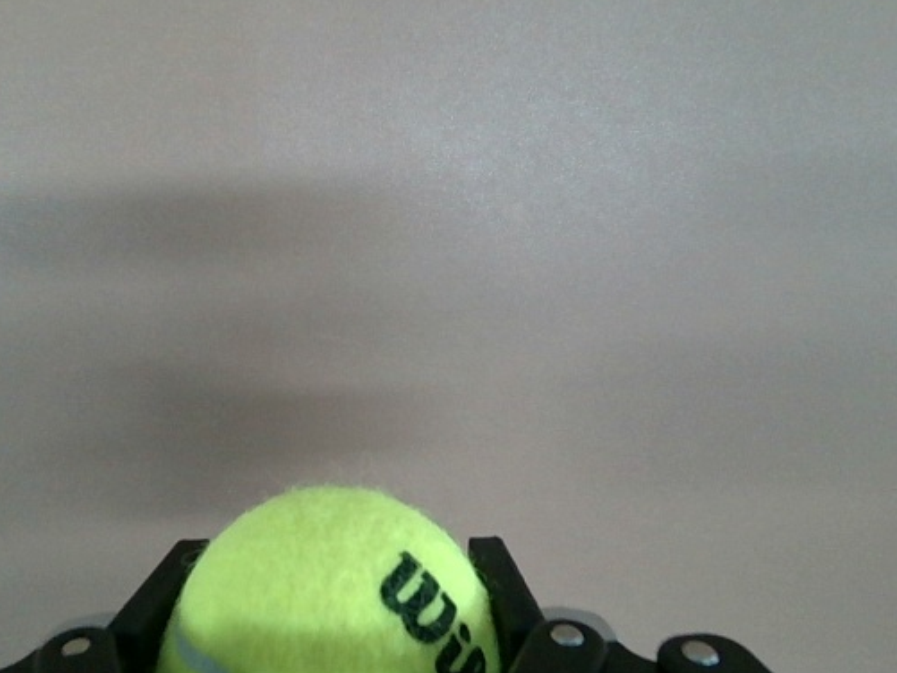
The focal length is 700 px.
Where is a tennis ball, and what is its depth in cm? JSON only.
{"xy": [332, 618], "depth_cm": 10.5}
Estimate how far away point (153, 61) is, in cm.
26.8
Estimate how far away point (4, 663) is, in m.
0.32
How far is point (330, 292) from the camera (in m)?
0.29
